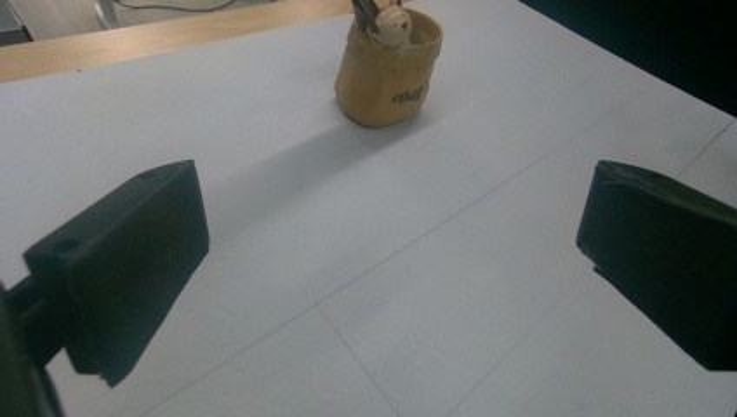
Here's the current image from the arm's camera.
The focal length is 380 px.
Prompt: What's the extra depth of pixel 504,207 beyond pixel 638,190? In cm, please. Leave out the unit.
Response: 23.3

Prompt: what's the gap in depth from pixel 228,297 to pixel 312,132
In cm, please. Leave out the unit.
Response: 10.3

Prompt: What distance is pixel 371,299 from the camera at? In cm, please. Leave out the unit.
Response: 23.6

